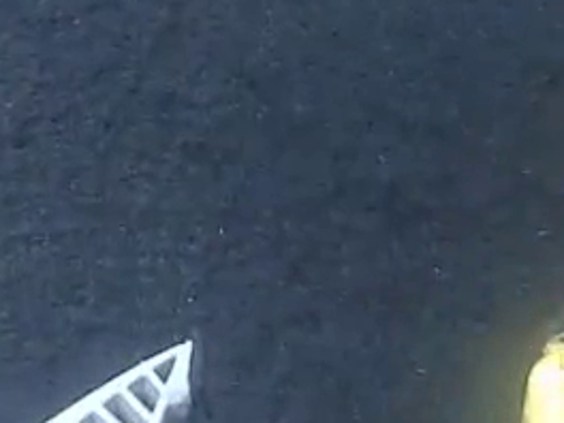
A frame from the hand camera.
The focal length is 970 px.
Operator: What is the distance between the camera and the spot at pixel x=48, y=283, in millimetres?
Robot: About 202 mm
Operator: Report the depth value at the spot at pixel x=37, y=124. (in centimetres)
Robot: About 22.0 cm
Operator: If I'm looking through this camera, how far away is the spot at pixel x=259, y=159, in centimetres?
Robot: About 22.5 cm
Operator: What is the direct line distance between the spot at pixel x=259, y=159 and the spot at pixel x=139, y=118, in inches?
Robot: About 1.2 in
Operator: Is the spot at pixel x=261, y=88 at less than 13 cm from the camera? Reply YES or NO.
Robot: NO
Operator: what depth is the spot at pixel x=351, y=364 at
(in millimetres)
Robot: About 205 mm
